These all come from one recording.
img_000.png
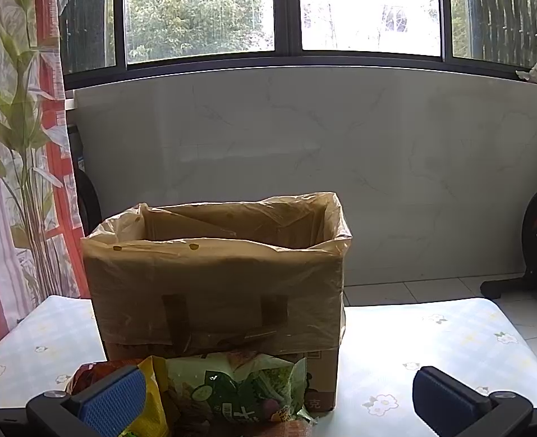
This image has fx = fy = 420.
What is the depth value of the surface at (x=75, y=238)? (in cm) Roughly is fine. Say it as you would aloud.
One hundred four centimetres

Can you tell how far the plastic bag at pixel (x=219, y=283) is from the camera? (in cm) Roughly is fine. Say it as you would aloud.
Forty-four centimetres

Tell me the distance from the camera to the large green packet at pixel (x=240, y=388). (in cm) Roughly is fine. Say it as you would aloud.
Thirty-eight centimetres

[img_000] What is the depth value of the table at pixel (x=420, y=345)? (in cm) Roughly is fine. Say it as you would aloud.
Sixty centimetres

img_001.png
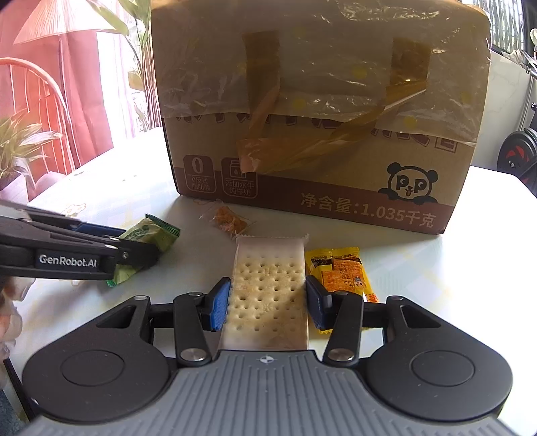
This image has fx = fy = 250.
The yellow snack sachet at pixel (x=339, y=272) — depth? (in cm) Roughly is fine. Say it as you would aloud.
Sixteen centimetres

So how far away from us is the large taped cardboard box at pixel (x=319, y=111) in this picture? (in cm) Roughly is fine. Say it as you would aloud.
Seventeen centimetres

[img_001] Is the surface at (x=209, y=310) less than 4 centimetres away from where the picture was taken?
No

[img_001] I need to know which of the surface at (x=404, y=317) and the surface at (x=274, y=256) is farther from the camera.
The surface at (x=274, y=256)

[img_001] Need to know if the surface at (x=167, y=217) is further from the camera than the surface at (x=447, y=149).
Yes

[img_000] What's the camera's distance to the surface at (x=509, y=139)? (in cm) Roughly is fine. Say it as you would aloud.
One hundred seventy-two centimetres

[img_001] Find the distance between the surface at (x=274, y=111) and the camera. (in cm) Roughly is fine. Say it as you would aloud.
Eighteen centimetres

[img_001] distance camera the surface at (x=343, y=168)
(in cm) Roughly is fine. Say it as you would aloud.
Twenty centimetres

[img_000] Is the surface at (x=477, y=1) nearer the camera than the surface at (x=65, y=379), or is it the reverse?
The surface at (x=65, y=379)

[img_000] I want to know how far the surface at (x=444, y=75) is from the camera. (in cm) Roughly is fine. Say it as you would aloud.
One hundred sixty-five centimetres

